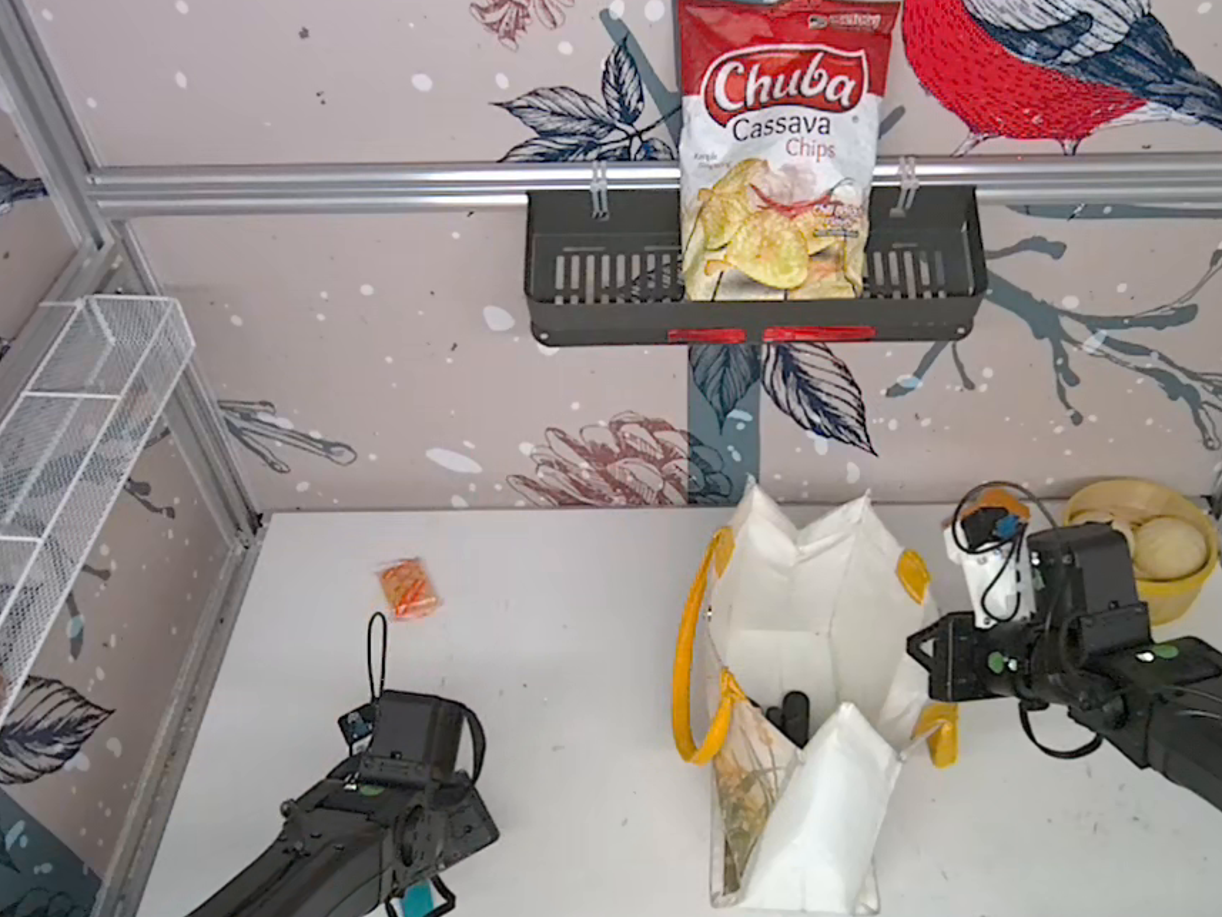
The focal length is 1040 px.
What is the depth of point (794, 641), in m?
1.096
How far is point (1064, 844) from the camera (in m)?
0.957
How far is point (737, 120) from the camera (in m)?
0.874
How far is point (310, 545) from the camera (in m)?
1.243
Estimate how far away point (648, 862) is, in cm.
94.9
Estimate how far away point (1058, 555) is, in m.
0.692
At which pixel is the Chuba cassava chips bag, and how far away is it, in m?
(776, 107), 0.866 m
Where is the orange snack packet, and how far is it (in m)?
(411, 591), 1.134 m
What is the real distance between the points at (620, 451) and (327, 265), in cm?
37.4
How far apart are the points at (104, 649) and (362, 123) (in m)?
0.557
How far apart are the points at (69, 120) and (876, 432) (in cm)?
85.3
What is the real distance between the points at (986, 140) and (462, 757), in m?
0.730
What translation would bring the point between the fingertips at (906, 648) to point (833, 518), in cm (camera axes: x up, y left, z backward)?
11.3, 5.8, -2.8
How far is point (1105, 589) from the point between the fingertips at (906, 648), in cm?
22.9
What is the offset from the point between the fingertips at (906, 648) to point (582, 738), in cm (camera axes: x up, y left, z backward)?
-9.4, 28.9, -12.9
